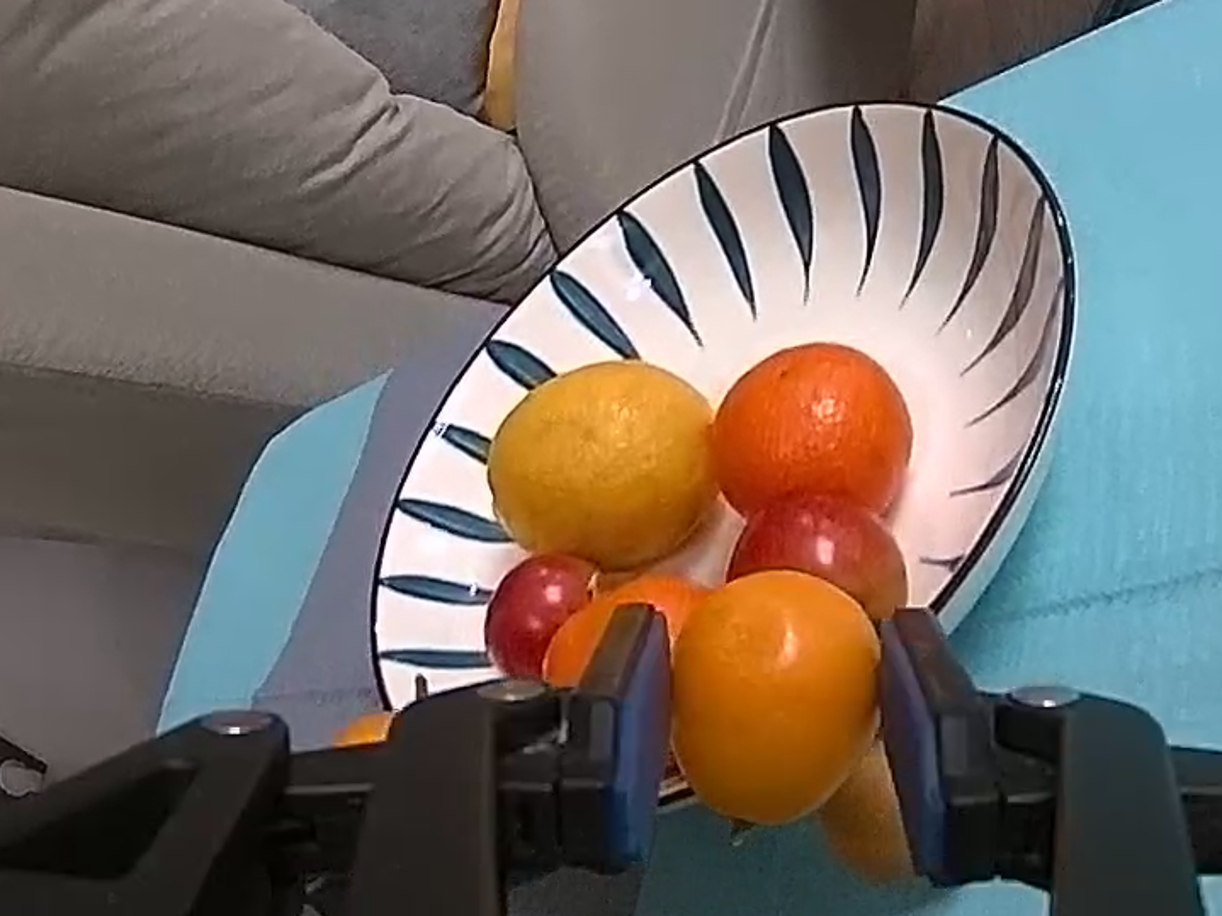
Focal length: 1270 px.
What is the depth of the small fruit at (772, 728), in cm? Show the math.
True size ≈ 3.0 cm
Edges: (768, 823), (779, 572)
Apparent size = √((779 − 768)² + (823 − 572)²) = 251 px
Depth = focal length × true size ÷ apparent size = 1270 × 3.0 ÷ 251 = 15.2 cm
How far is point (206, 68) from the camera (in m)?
0.518
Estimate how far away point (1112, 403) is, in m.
0.241
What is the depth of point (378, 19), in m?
0.704
